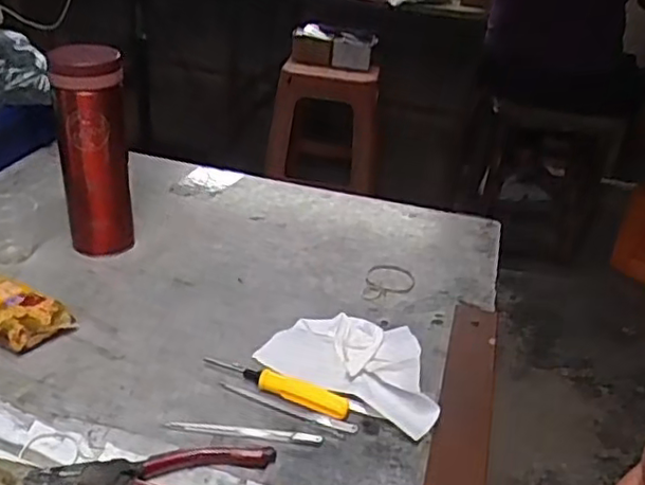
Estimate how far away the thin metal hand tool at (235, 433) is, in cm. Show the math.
Edge pixels: (166, 423), (323, 440)
Physical span across the view ≈ 10.9 cm
Span in the image = √((323 - 166)² + (440 - 423)²) = 158 px
Focal length ≈ 670 px
Distance = focal length × physical span / span in the image = 670 × 10.9 / 158 = 46.2 cm
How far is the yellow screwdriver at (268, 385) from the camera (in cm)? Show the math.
Edge pixels: (207, 358), (348, 413)
Physical span across the view ≈ 11.4 cm
Span in the image = √((348 - 207)² + (413 - 358)²) = 151 px
Distance = focal length × physical span / span in the image = 670 × 11.4 / 151 = 50.6 cm
